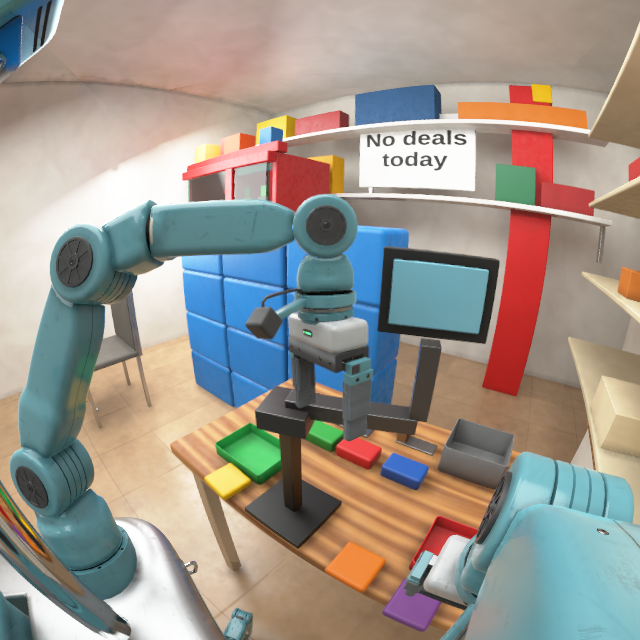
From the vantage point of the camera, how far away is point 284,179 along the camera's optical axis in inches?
95.54

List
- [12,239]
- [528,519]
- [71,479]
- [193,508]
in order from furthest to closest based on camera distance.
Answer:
1. [12,239]
2. [193,508]
3. [71,479]
4. [528,519]

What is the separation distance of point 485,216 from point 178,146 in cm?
341.9

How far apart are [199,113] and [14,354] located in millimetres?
3353

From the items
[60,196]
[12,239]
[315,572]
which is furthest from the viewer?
[60,196]

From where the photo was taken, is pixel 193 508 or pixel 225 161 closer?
pixel 193 508

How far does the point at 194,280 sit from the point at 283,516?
76.30 inches

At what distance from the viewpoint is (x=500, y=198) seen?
2060 millimetres

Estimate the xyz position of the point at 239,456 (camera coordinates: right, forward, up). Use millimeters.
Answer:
(-222, 792, -376)

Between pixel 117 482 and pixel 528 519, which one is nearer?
pixel 528 519

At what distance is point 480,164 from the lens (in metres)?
2.59

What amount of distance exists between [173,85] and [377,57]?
7.140 feet

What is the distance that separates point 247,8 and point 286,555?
10.748ft

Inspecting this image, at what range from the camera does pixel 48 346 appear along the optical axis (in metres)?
0.28

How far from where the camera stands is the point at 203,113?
3085 millimetres

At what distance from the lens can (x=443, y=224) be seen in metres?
3.01

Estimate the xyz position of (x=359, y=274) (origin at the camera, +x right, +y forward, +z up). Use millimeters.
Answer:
(171, 1350, 197)

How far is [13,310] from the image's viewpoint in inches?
76.45

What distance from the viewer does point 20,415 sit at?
267mm

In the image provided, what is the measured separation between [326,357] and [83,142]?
3418mm

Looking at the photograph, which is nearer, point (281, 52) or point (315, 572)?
point (315, 572)

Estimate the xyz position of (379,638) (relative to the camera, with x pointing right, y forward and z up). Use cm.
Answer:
(22.9, 75.1, -122.5)

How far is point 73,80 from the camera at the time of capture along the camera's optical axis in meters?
1.74
